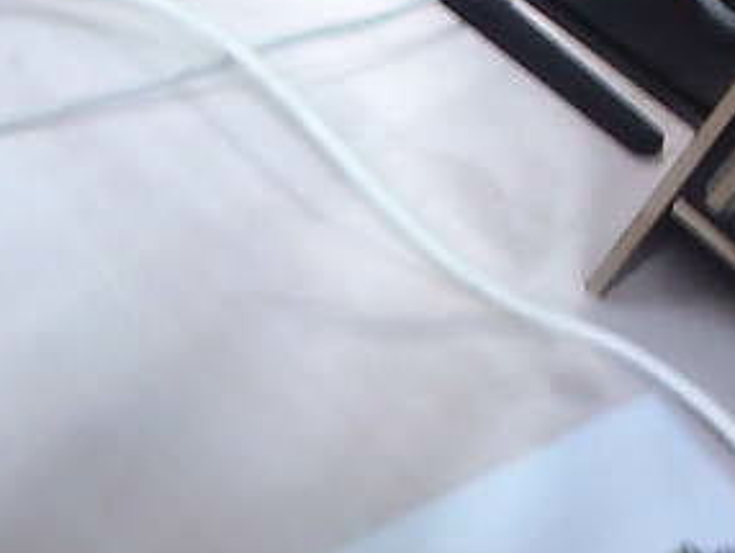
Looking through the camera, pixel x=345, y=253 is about 32.6 cm away.
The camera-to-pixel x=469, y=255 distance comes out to 33.9 cm.
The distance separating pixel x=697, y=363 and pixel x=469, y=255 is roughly 7.0 cm.
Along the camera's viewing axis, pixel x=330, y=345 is 30.5 cm out.
